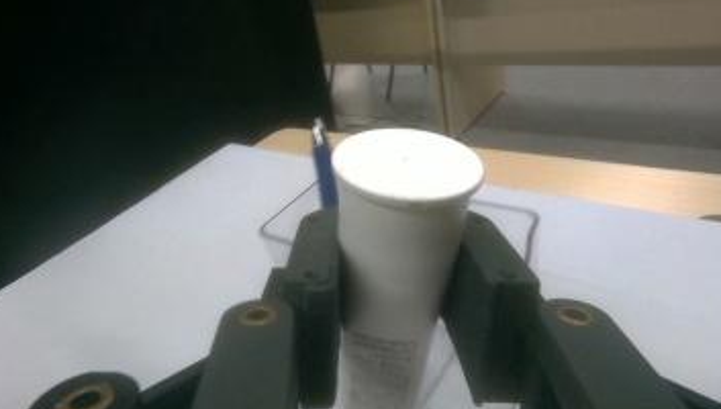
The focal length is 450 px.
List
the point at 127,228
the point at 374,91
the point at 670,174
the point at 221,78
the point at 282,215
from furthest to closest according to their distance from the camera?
the point at 374,91 > the point at 221,78 > the point at 127,228 > the point at 670,174 > the point at 282,215

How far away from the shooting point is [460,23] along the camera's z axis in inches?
64.98

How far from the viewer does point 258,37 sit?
123.1 cm

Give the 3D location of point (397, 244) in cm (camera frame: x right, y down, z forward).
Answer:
(0.6, 0.7, 7.5)

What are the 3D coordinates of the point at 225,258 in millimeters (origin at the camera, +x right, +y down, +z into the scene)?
(-121, 49, 396)

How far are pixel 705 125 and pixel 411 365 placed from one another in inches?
81.85

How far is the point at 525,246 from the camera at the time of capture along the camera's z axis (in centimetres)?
20.0

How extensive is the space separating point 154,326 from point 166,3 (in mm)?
900

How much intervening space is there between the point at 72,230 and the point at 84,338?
65.7cm

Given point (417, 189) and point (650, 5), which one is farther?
point (650, 5)

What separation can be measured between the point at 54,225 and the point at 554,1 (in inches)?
60.61

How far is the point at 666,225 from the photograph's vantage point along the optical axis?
32.1cm

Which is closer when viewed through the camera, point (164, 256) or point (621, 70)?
point (164, 256)

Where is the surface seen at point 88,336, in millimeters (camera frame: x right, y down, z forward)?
(-216, 105, 345)

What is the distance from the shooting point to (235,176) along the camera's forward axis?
1.739 ft

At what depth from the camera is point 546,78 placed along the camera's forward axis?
231.9 centimetres

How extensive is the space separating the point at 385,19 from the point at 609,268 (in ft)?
5.54

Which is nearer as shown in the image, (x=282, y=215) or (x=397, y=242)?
(x=397, y=242)

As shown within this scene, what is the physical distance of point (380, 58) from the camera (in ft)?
6.28

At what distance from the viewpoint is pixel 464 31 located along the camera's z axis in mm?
1663

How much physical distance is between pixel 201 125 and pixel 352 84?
1843mm

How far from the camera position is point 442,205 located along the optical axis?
73mm

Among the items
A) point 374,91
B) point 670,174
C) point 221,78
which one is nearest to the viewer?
point 670,174
